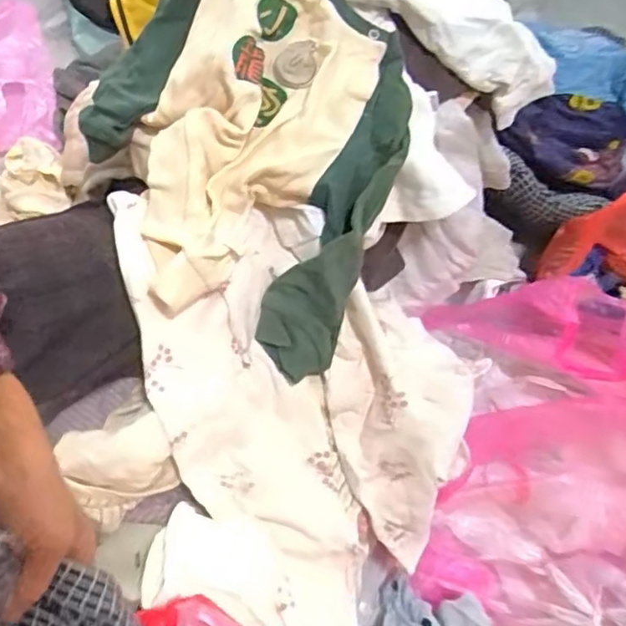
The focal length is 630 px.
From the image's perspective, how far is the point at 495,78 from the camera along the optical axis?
55.0cm

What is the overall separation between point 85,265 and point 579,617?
494mm

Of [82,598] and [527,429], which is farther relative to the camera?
[527,429]

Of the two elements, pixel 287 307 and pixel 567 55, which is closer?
pixel 287 307

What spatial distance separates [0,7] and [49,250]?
529mm

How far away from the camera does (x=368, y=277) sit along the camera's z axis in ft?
1.91

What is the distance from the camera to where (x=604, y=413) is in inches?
21.98

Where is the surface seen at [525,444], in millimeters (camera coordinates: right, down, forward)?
(180, 110, 607)

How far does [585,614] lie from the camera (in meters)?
0.60

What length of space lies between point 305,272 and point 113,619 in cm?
25.7

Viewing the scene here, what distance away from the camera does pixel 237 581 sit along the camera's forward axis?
0.46 meters

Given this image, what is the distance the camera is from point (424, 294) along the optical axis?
647 millimetres

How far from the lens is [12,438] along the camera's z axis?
34.8cm

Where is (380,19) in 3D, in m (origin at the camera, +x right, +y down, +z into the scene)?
(0.057, -0.245, 0.510)

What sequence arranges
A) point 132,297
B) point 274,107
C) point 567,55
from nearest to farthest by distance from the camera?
point 132,297
point 274,107
point 567,55

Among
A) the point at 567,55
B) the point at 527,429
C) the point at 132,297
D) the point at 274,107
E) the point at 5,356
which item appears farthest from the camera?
the point at 567,55

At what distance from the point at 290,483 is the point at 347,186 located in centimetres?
23.4

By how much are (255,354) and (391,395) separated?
110 millimetres

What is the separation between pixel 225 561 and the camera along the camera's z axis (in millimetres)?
464

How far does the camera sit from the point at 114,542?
449mm

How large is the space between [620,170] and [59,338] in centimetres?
65.5

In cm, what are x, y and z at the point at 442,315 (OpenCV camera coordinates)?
(12.8, -0.1, 67.7)

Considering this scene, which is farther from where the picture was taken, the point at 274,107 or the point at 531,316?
the point at 531,316
